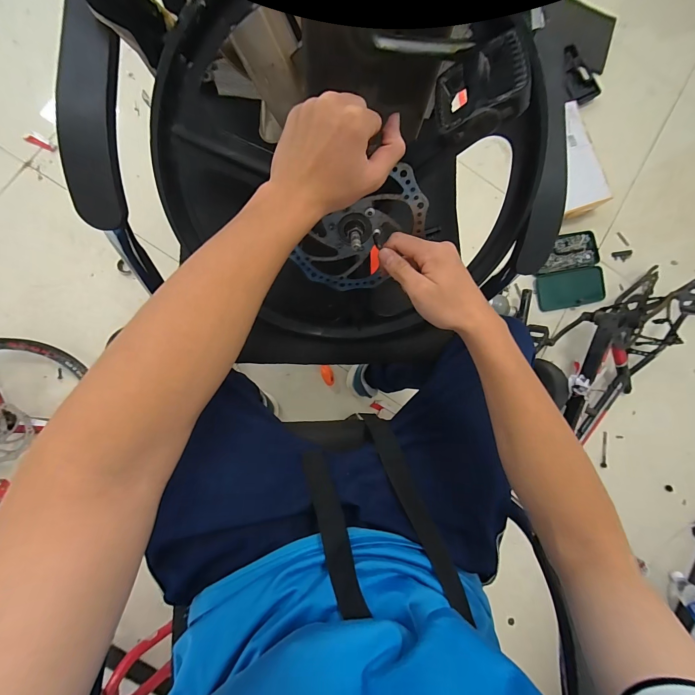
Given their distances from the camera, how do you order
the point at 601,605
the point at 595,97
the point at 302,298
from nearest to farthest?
the point at 601,605 < the point at 302,298 < the point at 595,97

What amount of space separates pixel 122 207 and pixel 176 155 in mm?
77

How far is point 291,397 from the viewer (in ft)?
3.119

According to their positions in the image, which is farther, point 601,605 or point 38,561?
point 601,605

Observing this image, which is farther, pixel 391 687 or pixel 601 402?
pixel 601 402

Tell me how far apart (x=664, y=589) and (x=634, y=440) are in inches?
19.03

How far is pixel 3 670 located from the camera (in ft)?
0.383

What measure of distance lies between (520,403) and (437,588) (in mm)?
241

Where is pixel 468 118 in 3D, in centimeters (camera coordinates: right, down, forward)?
(9.9, -18.6, 26.4)

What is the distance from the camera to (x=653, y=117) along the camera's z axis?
1.152m

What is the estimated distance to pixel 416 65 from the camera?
0.396 meters

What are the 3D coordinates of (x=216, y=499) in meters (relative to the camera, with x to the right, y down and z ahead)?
(-0.156, 0.180, 0.385)

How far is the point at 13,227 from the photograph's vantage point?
0.895 metres

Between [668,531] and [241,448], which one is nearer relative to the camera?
[241,448]

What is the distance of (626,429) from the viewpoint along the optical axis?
109.0cm

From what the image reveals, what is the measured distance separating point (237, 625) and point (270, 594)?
0.042 metres

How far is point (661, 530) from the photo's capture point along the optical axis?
3.546 ft

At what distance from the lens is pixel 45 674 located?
0.406 feet

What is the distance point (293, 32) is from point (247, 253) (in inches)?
10.35

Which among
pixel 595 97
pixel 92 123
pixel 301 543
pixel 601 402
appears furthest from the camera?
pixel 595 97

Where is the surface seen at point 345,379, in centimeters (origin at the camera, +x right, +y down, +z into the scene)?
(-0.7, 9.4, 96.0)

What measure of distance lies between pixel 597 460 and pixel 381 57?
4.070ft

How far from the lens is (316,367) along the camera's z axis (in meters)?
0.961
